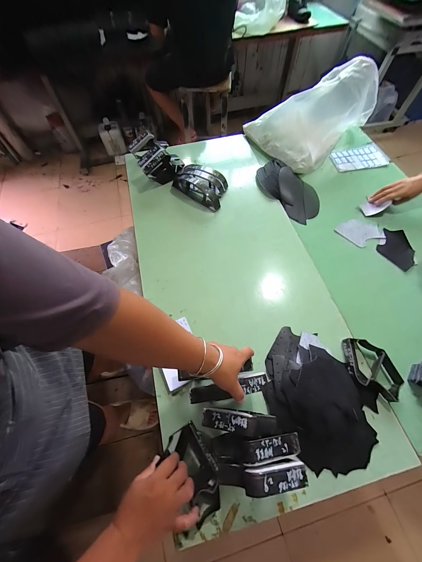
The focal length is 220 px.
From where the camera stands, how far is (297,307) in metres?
0.610

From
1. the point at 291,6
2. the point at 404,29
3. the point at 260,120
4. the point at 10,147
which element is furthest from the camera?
the point at 10,147

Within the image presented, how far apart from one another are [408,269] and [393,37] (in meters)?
1.730

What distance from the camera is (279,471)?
1.261ft

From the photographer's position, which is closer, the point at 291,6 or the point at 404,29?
the point at 404,29

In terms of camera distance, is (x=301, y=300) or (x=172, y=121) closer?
(x=301, y=300)

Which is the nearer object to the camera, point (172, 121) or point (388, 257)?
point (388, 257)

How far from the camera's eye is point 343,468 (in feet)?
1.504

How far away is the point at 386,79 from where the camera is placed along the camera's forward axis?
1667 mm

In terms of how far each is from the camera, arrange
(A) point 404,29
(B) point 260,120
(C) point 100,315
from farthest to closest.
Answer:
(A) point 404,29 > (B) point 260,120 > (C) point 100,315

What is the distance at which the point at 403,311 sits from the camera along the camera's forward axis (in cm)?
61.5

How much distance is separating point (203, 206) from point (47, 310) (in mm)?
673

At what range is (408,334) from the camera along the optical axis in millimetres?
585

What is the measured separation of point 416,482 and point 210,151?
1794 millimetres

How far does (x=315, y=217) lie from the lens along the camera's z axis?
2.476 feet

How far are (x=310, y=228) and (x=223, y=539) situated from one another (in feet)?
4.417

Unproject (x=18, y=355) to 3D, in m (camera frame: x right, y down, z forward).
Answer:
(-0.327, 0.126, 0.373)

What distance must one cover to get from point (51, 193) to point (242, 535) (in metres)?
2.363

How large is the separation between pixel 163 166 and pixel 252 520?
984mm

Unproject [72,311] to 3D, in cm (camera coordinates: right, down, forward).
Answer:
(-13.3, 2.9, 21.0)

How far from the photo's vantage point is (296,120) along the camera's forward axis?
0.814 metres

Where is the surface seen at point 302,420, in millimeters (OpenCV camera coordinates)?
(193, 296, 465)

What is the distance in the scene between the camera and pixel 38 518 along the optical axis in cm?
85.7
